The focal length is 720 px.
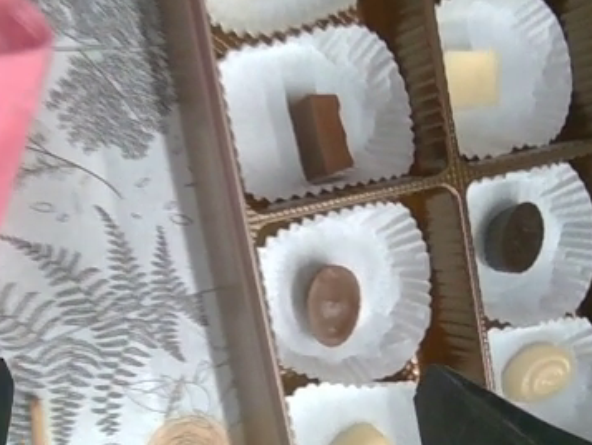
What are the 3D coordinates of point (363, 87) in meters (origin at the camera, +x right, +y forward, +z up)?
(0.029, 0.328, 0.059)

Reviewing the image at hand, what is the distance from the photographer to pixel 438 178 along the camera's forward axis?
0.308 meters

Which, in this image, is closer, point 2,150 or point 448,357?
point 2,150

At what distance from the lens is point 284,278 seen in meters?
0.325

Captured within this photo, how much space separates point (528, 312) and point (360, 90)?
0.138m

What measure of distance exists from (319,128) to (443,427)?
20.1cm

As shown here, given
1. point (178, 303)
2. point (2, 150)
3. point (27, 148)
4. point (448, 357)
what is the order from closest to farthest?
point (2, 150) → point (27, 148) → point (178, 303) → point (448, 357)

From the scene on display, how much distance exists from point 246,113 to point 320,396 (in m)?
0.134

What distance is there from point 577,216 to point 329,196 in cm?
14.2

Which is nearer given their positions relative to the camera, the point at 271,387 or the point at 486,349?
the point at 271,387

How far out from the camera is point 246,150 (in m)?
0.313

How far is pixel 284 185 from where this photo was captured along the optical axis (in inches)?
12.58

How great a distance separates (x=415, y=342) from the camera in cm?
33.8

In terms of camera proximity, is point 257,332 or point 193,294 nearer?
point 257,332

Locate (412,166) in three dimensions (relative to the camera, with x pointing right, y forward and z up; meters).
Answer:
(0.050, 0.325, 0.024)

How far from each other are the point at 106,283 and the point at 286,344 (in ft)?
0.280

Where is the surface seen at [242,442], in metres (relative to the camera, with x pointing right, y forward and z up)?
(-0.025, 0.324, -0.102)

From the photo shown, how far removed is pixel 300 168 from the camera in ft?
1.057

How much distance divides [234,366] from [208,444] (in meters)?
0.039

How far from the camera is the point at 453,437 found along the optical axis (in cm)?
12.7

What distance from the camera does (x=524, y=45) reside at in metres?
0.361

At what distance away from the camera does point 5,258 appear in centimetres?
28.6

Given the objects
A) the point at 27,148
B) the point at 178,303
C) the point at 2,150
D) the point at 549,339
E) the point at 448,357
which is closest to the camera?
the point at 2,150
